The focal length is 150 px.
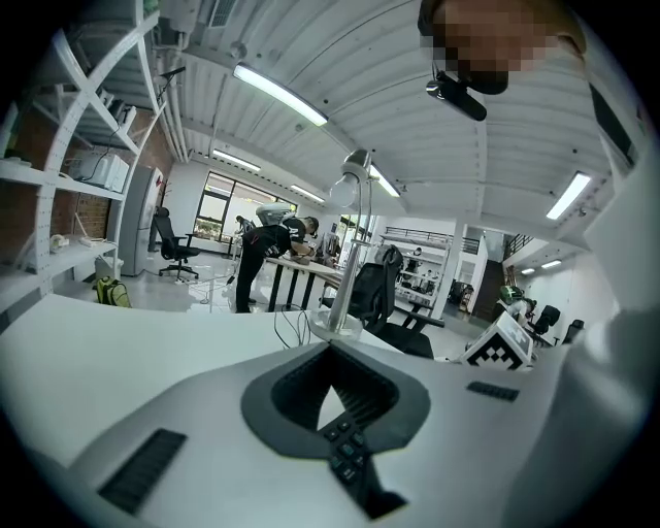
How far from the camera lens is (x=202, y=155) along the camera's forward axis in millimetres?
3023

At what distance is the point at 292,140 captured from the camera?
2478 mm

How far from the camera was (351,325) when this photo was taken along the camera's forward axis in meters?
0.427

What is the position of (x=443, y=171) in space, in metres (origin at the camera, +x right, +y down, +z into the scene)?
(2.020, -1.635, 2.140)

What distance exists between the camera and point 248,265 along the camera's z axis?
5.244 ft

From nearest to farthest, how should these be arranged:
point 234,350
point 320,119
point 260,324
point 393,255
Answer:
point 234,350, point 260,324, point 393,255, point 320,119

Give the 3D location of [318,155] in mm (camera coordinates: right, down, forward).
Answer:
(-229, -2262, 2838)

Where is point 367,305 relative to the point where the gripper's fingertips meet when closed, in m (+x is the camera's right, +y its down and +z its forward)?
(0.382, 0.370, 1.420)

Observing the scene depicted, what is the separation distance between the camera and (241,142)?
2.555m

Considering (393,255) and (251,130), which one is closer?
(393,255)

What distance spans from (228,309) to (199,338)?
1845mm

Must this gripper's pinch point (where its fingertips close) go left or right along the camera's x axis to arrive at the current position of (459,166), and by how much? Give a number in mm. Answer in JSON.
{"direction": "right", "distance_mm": 2099}

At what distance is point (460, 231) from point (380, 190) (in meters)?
2.305

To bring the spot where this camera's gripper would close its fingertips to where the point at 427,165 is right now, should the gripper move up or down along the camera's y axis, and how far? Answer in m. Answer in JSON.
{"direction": "up", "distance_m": 1.774}

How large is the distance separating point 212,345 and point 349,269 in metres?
0.334

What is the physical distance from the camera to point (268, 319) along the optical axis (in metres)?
0.354

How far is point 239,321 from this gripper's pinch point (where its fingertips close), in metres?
0.289

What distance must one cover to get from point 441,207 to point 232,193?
598.6cm

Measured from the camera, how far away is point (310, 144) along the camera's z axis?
2530 millimetres

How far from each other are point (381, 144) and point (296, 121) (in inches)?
55.49

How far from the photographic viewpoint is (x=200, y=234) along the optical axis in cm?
387.0

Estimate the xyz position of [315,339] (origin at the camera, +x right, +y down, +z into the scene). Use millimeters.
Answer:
(-33, 175, 338)

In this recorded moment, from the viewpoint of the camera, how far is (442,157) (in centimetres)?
182.6

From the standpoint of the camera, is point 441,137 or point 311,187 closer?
point 441,137

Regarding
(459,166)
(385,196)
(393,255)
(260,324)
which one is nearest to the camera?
(260,324)

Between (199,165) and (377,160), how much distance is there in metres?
4.610

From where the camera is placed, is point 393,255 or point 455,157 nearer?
point 393,255
